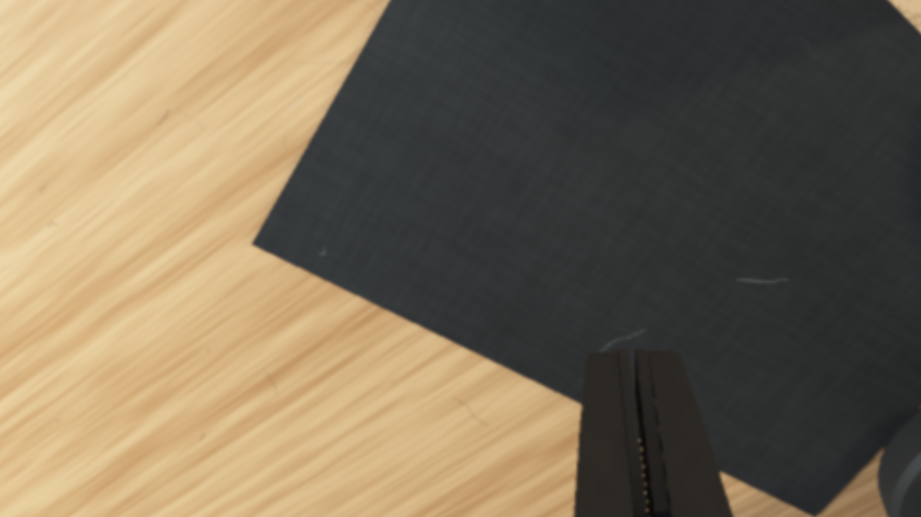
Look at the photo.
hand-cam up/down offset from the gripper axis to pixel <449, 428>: Down 184 mm
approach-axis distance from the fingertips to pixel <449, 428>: 201 mm
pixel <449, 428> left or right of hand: Left
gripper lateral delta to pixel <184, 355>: Left 159 mm
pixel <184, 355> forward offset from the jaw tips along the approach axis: 202 mm
